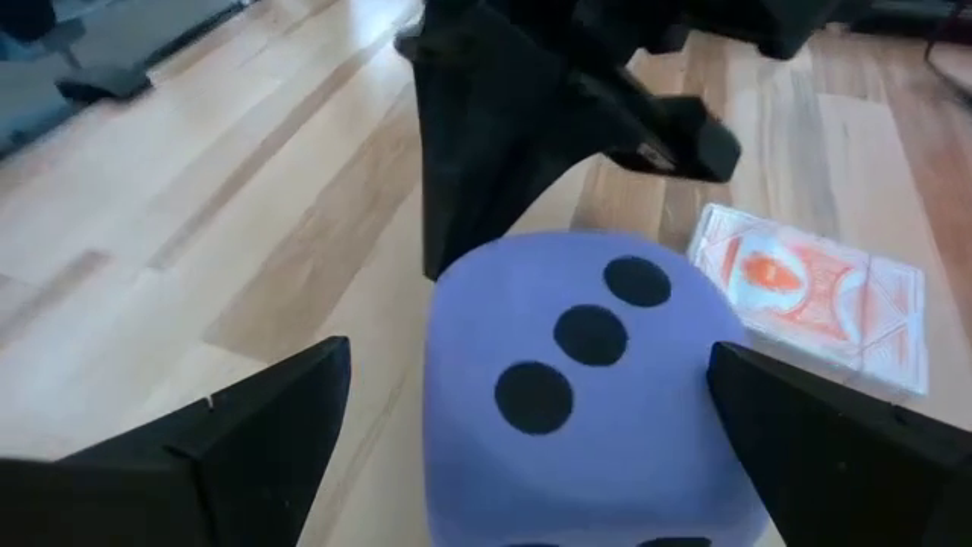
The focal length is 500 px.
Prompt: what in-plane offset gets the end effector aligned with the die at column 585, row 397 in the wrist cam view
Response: Right: 11 millimeters / down: 7 millimeters

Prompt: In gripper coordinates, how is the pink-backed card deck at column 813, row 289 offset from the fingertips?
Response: Right: 124 millimeters / down: 21 millimeters / forward: 92 millimeters

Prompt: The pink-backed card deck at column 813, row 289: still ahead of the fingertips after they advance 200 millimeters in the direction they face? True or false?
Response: False

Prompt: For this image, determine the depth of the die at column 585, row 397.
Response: Approximately 107 millimeters

